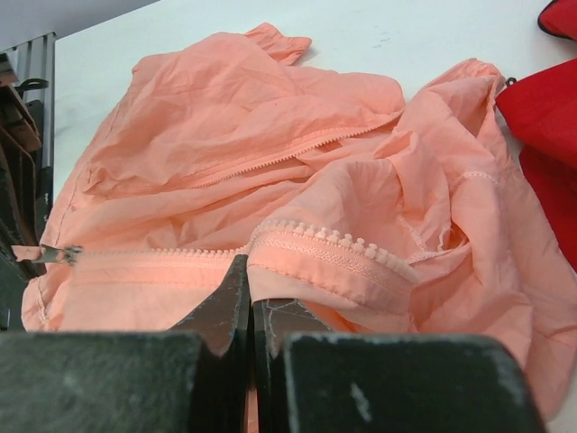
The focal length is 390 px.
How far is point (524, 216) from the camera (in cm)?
31.6
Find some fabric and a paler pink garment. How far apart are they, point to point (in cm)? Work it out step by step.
Fabric: pixel (570, 108), depth: about 29.5 cm
Paler pink garment: pixel (262, 158), depth: about 38.4 cm
Gap across the image: about 23.5 cm
Depth gap = 38.4 - 29.5 = 8.9 cm
Distance = sqrt(gap across the image^2 + depth gap^2) = sqrt(23.5^2 + 8.9^2) = 25.1 cm
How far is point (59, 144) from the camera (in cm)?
52.2
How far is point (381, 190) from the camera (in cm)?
27.5
